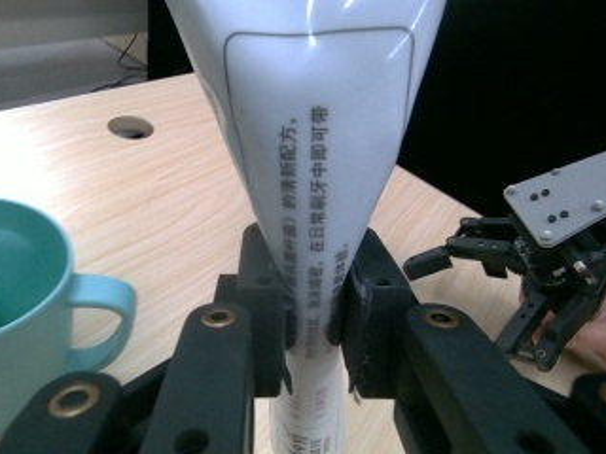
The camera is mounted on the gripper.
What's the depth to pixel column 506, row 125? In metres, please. It's 0.814 metres away.
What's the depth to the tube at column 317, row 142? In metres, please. It's 0.064 metres away.
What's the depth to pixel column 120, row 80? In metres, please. It's 1.718 metres away.
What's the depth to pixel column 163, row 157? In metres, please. It's 0.423 metres away.
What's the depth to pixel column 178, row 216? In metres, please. It's 0.365 metres away.
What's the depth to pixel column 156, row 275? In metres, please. It's 0.310 metres away.
